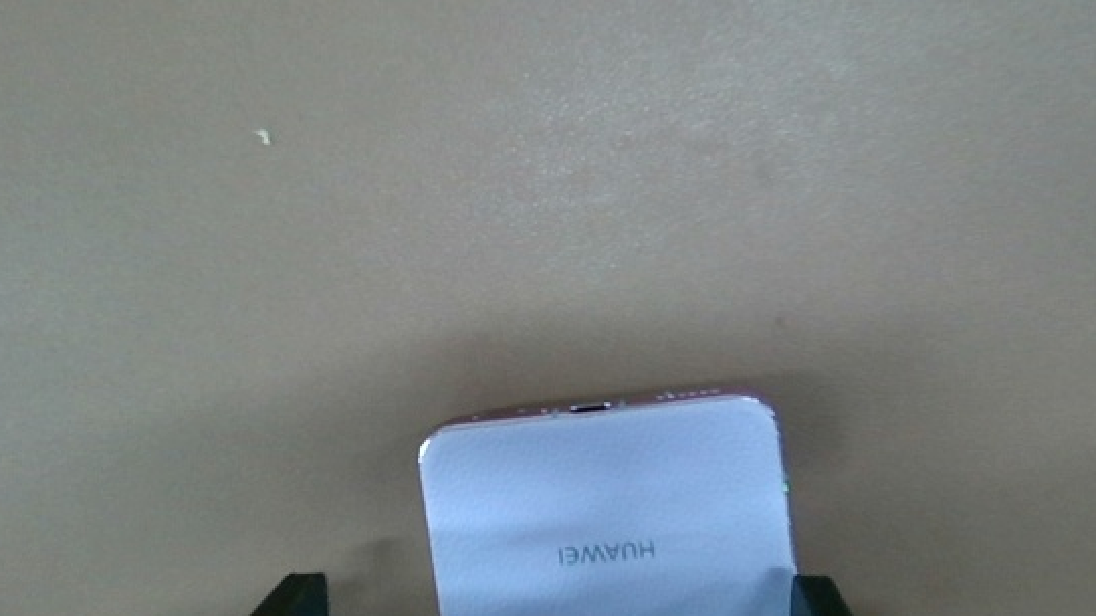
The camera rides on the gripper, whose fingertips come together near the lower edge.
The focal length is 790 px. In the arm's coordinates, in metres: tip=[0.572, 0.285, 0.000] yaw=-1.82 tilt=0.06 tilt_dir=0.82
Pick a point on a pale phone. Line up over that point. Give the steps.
Pale phone: pixel (614, 582)
Spot straight below the gripper: (560, 593)
Offset right in the picture ≈ 0.012 m
Offset up in the picture ≈ 0.005 m
Picture right, in the arm's axes = (cos(yaw), sin(yaw)) = (cos(-1.82), sin(-1.82)) = (-0.247, -0.969)
Picture up, in the arm's axes = (-sin(yaw), cos(yaw)) = (0.969, -0.247)
Move = offset right × picture right + offset up × picture up = 0.012 × (-0.247, -0.969) + 0.005 × (0.969, -0.247) = (0.002, -0.013) m
Goal = tip + move = (0.572, 0.285) + (0.002, -0.013) = (0.574, 0.272) m
Length of the move = √(0.002² + (-0.013)²) = 0.013 m
Lined up to begin with (within 0.02 m)? 0.013 < 0.02, so yes
